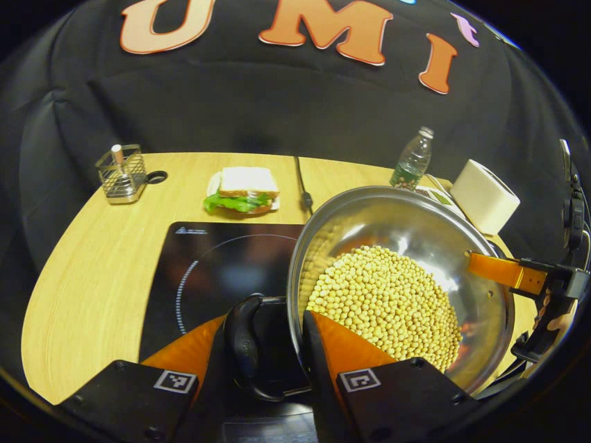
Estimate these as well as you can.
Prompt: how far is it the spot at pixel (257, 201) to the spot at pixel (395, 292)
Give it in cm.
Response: 27.5

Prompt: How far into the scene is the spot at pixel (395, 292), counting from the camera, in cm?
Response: 19.7

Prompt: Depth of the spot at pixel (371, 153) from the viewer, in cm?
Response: 68.6

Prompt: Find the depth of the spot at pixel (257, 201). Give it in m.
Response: 0.380

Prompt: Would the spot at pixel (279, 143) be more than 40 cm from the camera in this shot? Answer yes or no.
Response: Yes.

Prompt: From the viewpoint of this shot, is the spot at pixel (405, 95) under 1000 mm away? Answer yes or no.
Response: Yes.

